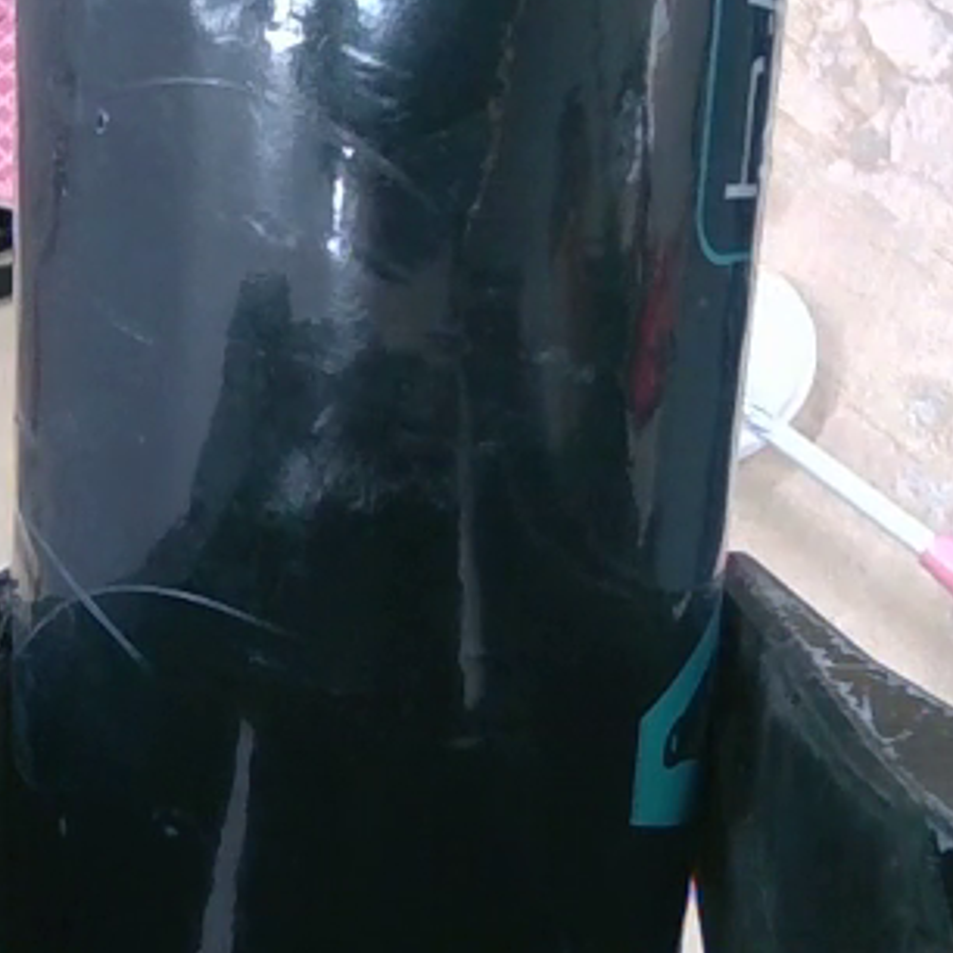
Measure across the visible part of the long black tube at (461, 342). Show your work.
True size ~ 5.6 cm
Opposite edges: (23, 340), (740, 344)
Size in pixels = sqrt((740 - 23)**2 + (344 - 340)**2) = 717 px
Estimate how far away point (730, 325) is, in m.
0.108
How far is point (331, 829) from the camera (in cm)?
10.0
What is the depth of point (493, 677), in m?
0.100
